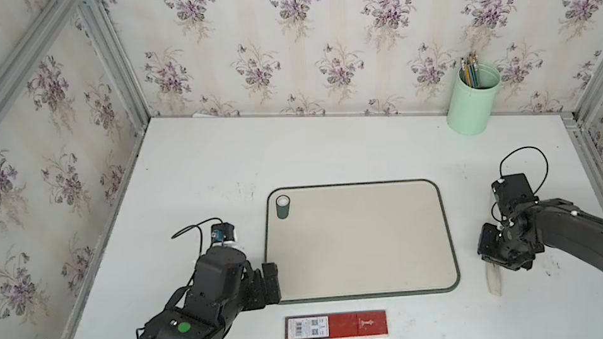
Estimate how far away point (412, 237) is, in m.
0.991
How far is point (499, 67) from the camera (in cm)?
117.5
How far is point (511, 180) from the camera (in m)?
0.807
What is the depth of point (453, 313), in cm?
89.9
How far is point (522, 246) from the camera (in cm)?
78.7
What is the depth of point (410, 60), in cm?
116.0
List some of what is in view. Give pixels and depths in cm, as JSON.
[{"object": "green pencil cup", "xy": [470, 111], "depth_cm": 114.4}, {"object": "pencils in cup", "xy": [468, 72], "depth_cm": 110.9}]
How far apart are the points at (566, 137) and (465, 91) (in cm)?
32.1
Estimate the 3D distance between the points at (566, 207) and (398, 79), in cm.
61.0
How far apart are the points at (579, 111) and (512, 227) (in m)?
0.685
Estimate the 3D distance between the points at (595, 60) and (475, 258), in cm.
60.6
